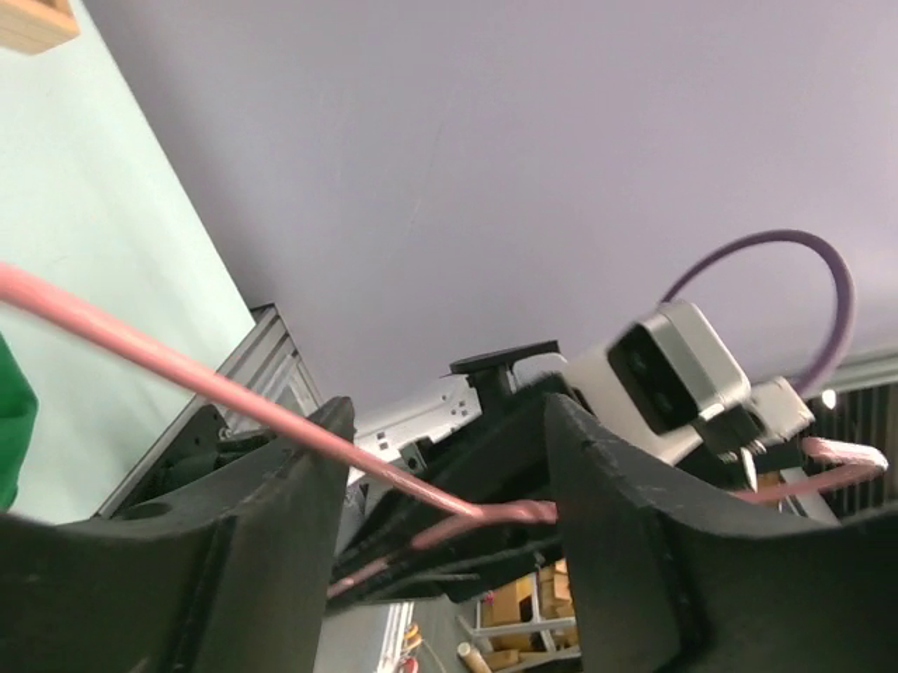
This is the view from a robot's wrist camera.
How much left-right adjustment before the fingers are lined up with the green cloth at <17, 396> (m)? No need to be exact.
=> 0.30 left
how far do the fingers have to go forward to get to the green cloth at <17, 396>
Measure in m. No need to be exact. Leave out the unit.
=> 0.13
